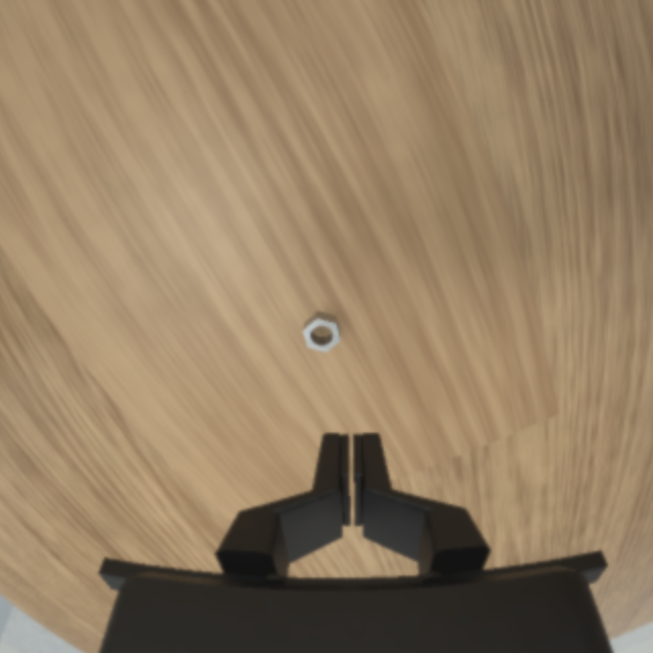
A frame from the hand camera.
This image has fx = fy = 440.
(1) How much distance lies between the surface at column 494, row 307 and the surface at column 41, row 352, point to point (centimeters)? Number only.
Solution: 25.6
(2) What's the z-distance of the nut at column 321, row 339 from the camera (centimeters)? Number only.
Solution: 21.2
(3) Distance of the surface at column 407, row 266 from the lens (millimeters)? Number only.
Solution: 197
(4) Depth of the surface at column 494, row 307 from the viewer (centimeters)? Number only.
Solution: 20.5
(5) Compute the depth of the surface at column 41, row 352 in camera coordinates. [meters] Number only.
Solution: 0.223
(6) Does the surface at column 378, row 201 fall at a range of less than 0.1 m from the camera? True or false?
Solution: False
